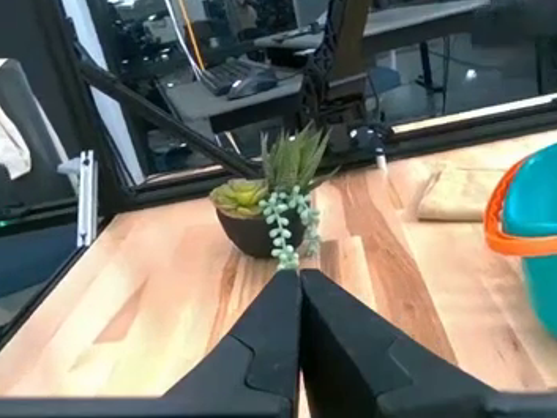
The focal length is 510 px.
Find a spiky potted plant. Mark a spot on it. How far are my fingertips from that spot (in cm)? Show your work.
Where the fingertips would meet: at (305, 290), depth ≈ 10.9 cm
Spiky potted plant: at (267, 212), depth ≈ 51.3 cm
Ahead = object depth - fingertip depth = 51.3 - 10.9 = 40.4 cm
Right of the fingertips ≈ 0.1 cm
Down from the fingertips ≈ -1.0 cm
Distance = √(ahead² + right² + down²) = √(40.4² + 0.1² + (-1.0)²) = 40.4 cm
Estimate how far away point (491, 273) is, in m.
0.43
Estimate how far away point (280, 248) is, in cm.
51.0
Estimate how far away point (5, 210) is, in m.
0.90
